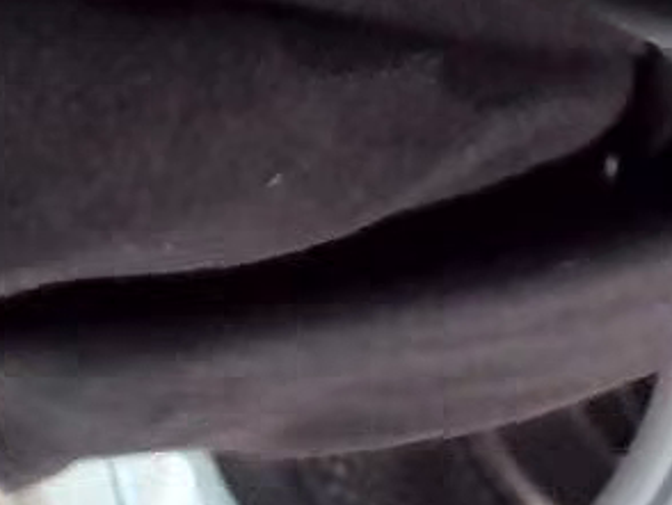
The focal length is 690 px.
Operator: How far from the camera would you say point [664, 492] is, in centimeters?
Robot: about 23.1 centimeters
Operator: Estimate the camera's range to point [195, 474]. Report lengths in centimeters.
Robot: about 41.0 centimeters
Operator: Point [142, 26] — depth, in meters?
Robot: about 0.065 meters
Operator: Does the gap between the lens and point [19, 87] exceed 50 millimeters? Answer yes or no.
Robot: yes
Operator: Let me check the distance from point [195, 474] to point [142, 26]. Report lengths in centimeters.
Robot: about 38.1 centimeters
